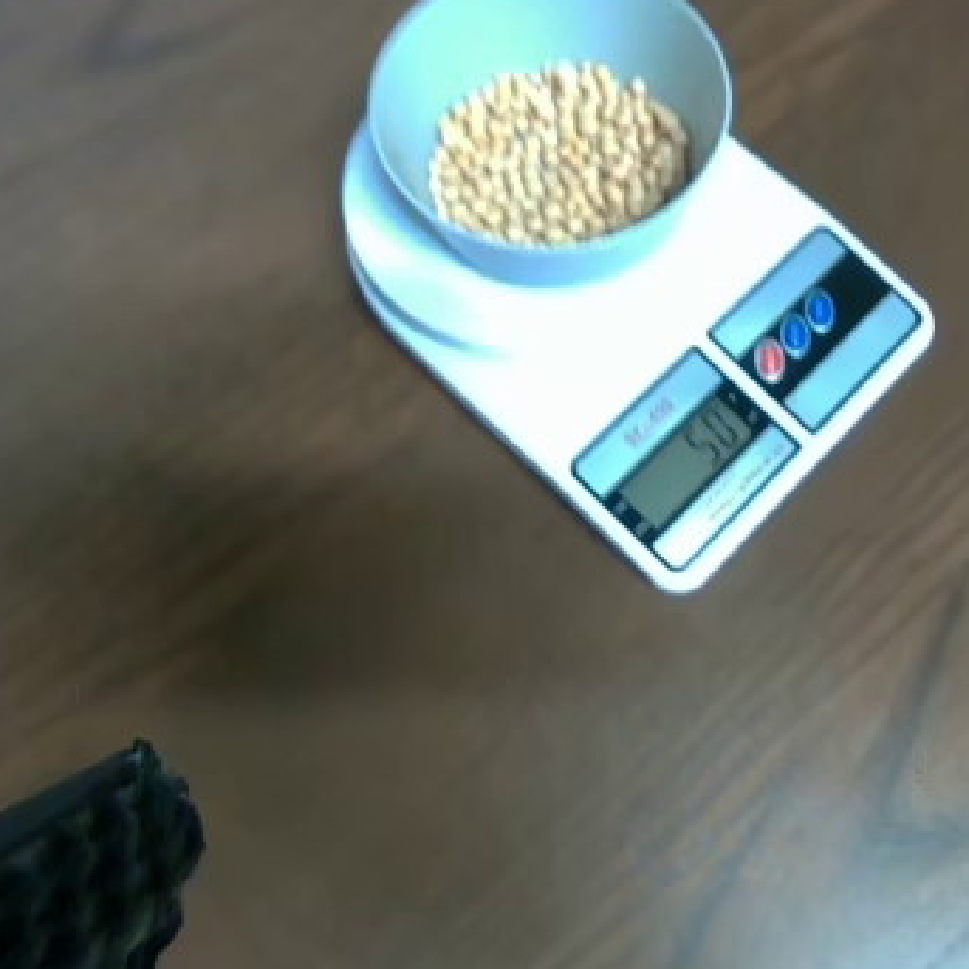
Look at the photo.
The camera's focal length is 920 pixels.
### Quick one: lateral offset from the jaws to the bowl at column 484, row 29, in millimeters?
left 51

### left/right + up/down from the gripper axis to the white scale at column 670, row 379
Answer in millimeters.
right 17 / down 40

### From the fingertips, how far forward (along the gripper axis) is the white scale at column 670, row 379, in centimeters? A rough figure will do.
25

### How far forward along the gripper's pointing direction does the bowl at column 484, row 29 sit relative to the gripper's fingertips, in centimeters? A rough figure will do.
30

